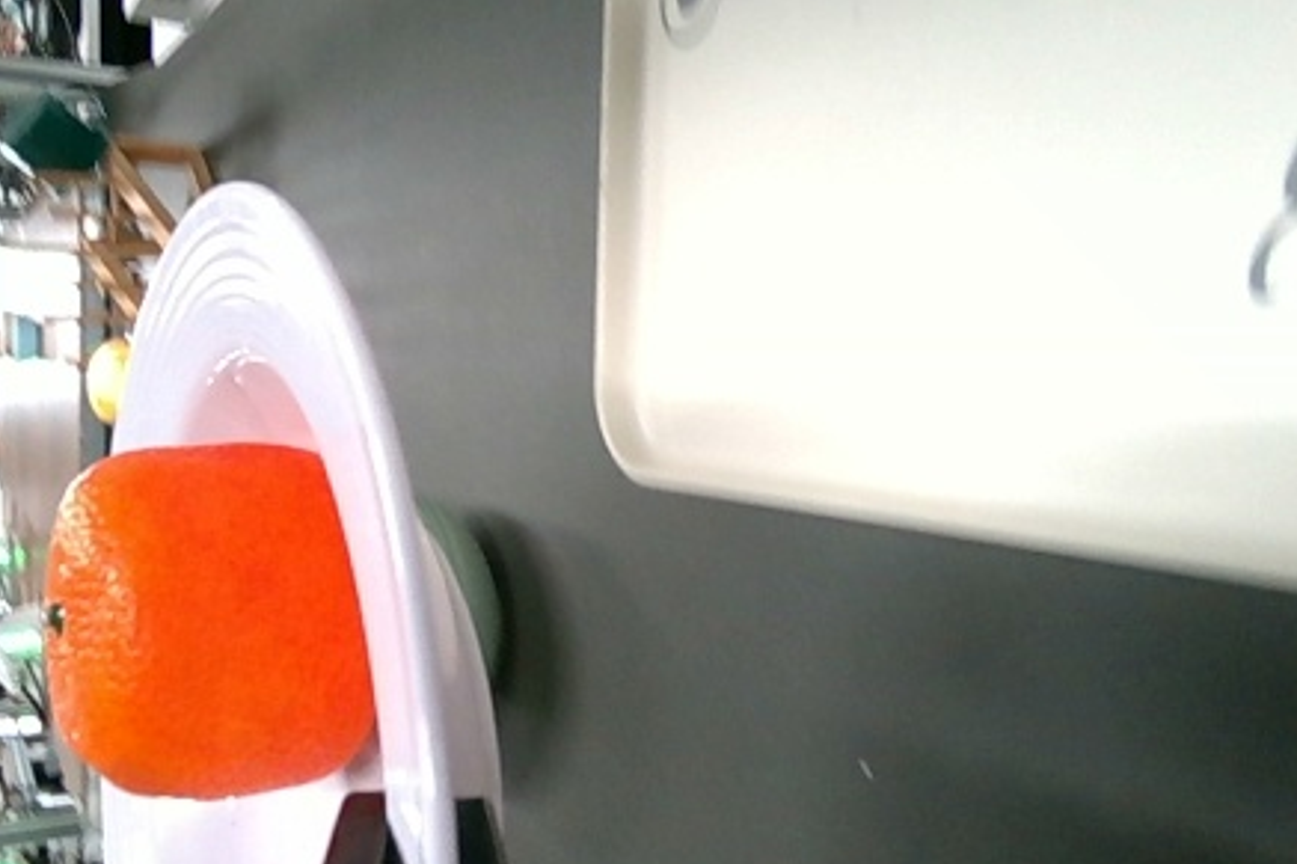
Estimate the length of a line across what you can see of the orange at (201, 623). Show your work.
Actual size ~ 6.2 cm
Edges: (178, 448), (224, 792)
Size in pixels = sqrt((224 - 178)**2 + (792 - 448)**2) = 347 px
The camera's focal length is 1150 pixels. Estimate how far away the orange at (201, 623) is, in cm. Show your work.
Distance = focal length * actual size / size in pixels = 1150 * 6.2 / 347 = 20.5 cm
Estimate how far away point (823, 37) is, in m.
0.34
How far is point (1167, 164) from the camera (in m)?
0.25
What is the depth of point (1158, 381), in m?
0.25
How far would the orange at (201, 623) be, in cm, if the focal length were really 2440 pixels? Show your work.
Distance = focal length * actual size / size in pixels = 2440 * 6.2 / 347 = 43.6 cm
